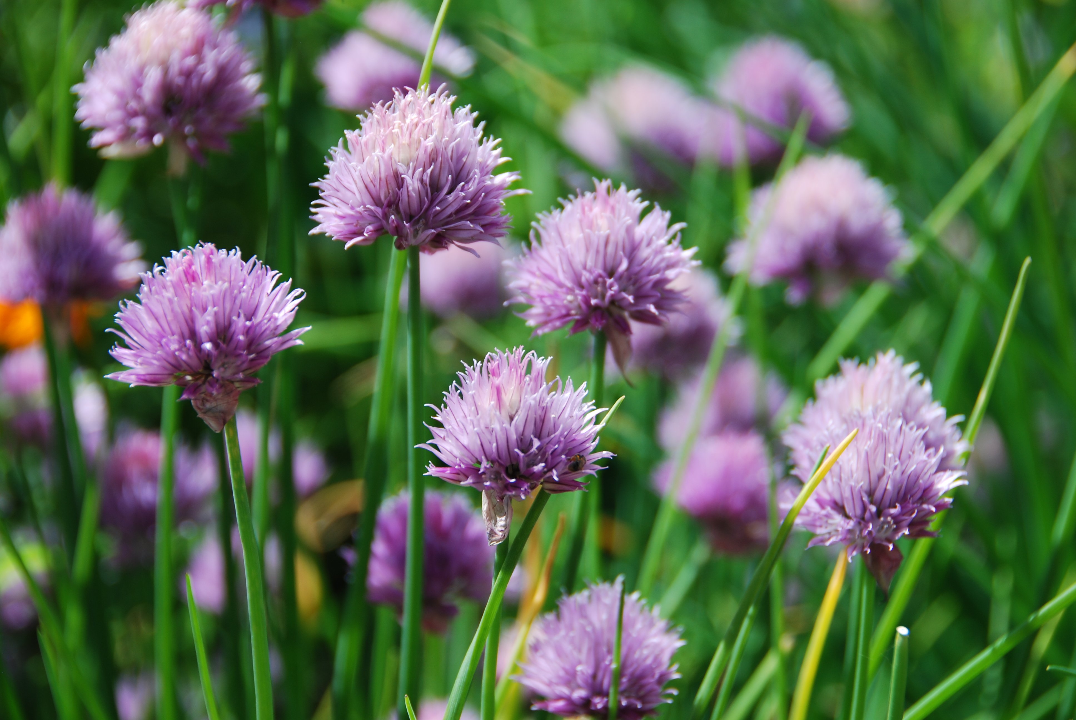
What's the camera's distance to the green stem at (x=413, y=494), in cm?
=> 21.3 centimeters
